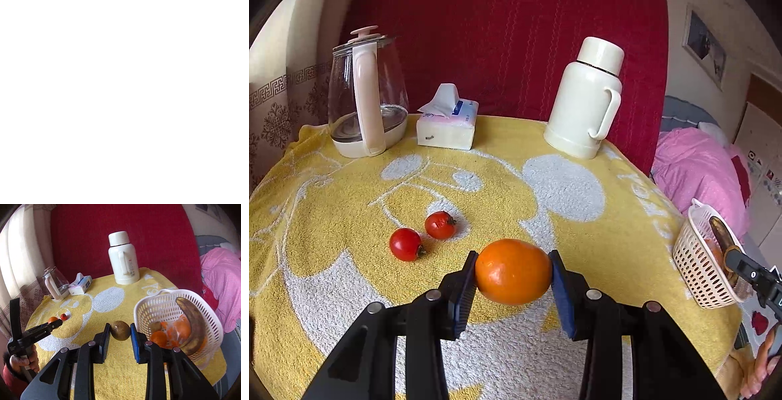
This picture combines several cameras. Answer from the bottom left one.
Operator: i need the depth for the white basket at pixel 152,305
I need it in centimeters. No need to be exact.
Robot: 21 centimeters
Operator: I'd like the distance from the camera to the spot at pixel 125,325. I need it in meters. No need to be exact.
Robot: 0.12 meters
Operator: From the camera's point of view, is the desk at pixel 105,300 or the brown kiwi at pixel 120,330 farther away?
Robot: The desk
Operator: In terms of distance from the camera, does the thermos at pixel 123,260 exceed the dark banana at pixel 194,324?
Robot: Yes
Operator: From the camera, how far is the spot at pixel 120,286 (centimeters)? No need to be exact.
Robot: 42 centimeters
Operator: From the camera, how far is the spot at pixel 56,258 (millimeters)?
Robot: 873 millimeters
